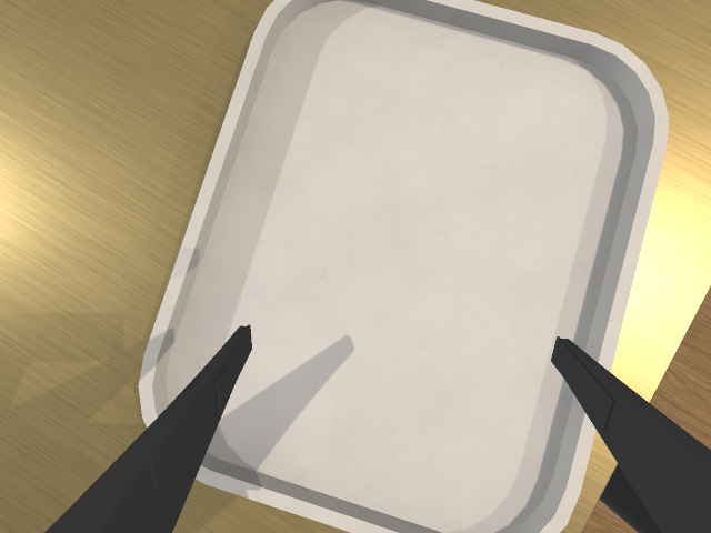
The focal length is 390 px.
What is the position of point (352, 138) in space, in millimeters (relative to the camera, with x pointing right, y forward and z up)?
(-2, 239, 79)

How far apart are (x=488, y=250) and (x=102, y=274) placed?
236 mm

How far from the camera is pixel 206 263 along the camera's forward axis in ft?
0.769

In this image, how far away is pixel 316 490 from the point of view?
0.730 feet

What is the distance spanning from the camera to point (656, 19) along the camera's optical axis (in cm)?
24.5

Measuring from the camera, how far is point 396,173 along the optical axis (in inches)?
9.32

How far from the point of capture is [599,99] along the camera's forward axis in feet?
0.781

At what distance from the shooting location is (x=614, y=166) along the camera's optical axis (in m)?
0.235

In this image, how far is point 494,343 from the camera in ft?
0.746

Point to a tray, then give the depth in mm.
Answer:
(412, 261), 232 mm

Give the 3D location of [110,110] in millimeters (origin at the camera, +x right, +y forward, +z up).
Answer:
(-156, 247, 100)

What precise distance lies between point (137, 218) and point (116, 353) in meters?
0.084

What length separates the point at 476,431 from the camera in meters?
0.223

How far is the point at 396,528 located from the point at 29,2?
0.397 meters

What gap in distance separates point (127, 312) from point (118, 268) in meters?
0.028

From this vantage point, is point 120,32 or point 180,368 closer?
point 180,368
